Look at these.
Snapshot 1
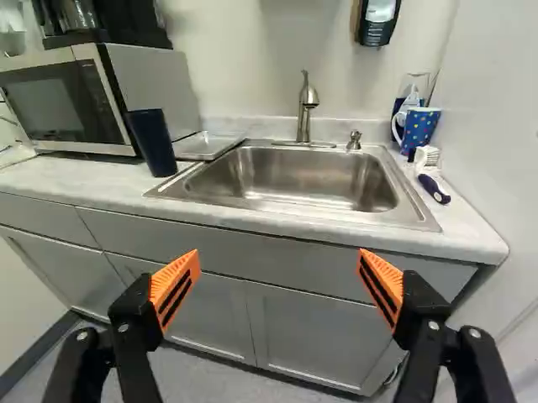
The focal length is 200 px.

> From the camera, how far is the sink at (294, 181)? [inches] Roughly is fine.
33 inches.
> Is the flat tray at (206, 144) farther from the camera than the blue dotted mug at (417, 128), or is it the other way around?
The flat tray.
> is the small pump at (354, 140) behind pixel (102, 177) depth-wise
Yes.
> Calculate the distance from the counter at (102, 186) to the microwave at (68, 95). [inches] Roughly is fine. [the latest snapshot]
13 inches.
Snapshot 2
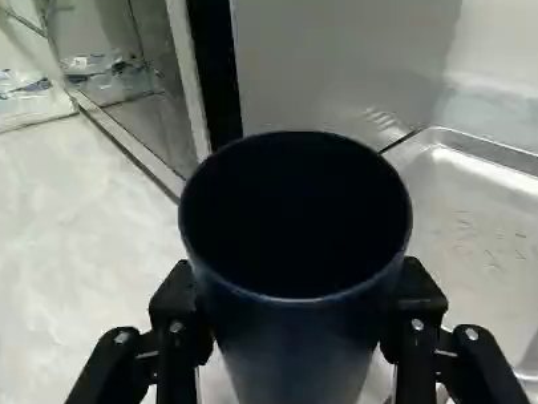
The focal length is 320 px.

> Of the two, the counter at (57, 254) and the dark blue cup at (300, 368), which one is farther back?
The counter.
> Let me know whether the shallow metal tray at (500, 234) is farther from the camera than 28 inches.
No.
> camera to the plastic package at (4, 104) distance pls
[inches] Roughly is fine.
23 inches.
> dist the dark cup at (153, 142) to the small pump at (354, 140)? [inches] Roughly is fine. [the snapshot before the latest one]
26 inches.
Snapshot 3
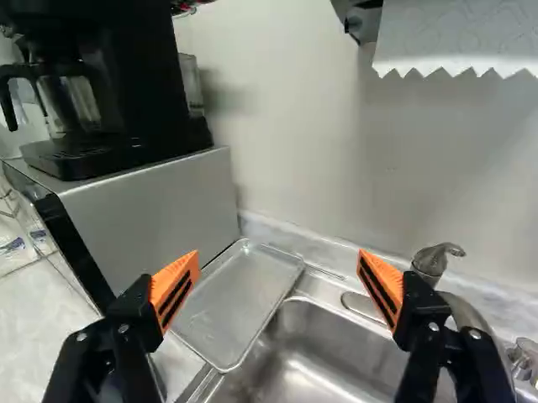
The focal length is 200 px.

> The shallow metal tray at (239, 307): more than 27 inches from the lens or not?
No.
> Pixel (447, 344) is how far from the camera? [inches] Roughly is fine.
4 inches.
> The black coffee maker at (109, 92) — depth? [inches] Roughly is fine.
13 inches.
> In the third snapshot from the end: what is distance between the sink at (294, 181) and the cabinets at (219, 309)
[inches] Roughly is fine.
21 inches.
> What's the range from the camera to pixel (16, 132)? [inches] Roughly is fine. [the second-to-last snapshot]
23 inches.
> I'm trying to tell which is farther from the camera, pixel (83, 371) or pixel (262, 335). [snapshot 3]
Pixel (262, 335).
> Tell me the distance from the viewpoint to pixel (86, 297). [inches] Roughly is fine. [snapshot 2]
12 inches.
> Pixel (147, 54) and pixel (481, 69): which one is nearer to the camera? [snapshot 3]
Pixel (481, 69).
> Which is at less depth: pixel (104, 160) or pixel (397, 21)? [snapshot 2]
Pixel (397, 21).
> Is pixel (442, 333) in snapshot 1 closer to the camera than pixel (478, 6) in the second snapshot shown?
Yes.
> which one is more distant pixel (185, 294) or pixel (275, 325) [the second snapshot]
Pixel (185, 294).
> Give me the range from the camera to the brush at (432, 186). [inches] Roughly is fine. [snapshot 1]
18 inches.
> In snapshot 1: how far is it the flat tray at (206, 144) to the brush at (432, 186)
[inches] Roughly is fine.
29 inches.
